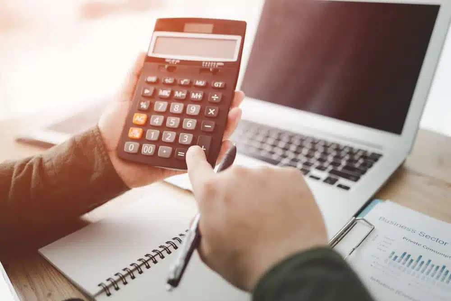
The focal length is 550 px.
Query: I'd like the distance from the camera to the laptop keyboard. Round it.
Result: 73 cm
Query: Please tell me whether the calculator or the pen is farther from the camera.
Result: the calculator
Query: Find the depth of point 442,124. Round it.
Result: 92 cm
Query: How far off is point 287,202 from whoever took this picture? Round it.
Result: 48 cm
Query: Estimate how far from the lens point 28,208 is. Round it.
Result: 60 cm
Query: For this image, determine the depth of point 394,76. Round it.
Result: 72 cm
